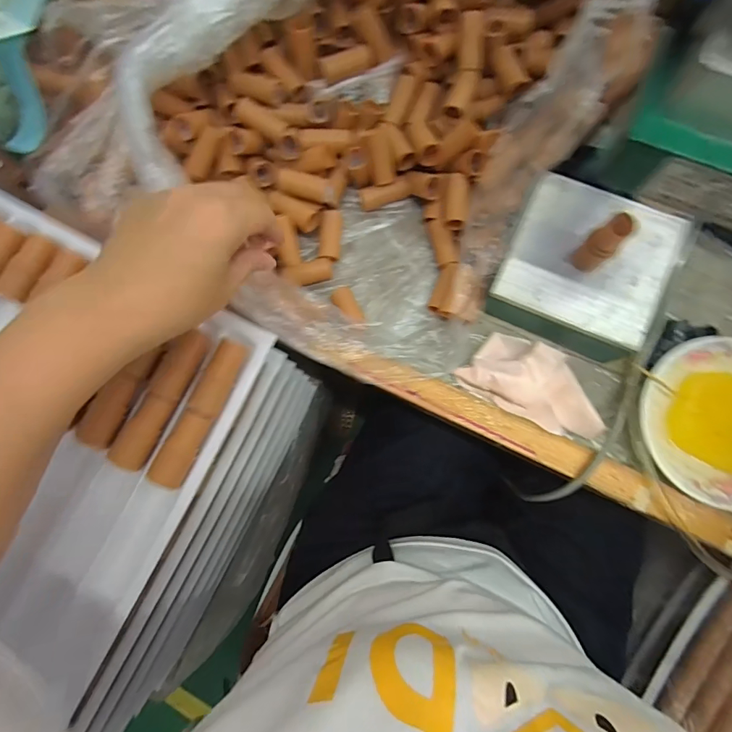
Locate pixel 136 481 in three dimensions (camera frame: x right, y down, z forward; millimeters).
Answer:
(-168, 85, 315)

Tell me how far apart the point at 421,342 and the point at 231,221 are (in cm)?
21.7

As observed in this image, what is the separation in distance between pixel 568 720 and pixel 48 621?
0.34 m

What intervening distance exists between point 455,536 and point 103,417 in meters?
0.33

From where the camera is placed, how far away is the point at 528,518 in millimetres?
457

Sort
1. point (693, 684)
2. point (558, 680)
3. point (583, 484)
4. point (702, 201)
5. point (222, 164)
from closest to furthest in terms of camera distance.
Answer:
point (702, 201), point (558, 680), point (583, 484), point (222, 164), point (693, 684)

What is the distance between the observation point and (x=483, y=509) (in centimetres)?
45.5

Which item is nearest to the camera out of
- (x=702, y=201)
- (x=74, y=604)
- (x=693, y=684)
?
(x=702, y=201)

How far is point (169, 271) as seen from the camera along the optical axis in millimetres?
223

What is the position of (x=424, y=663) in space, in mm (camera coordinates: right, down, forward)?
(28, 142, 208)

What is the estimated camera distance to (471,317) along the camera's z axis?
38.9cm

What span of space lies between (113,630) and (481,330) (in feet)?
1.24

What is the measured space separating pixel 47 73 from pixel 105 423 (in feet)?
1.03

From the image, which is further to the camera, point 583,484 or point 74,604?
point 583,484

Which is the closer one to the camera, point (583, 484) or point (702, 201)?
point (702, 201)

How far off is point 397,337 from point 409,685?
27.0 cm

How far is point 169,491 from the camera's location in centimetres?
31.3

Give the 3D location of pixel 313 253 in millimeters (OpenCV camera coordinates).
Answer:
(-51, -109, 425)

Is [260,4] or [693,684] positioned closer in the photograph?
[260,4]

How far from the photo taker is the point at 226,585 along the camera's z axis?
1.944 feet

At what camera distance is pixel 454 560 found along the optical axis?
389mm

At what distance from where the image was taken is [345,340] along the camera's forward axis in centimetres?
37.2

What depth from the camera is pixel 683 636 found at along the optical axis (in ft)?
1.94
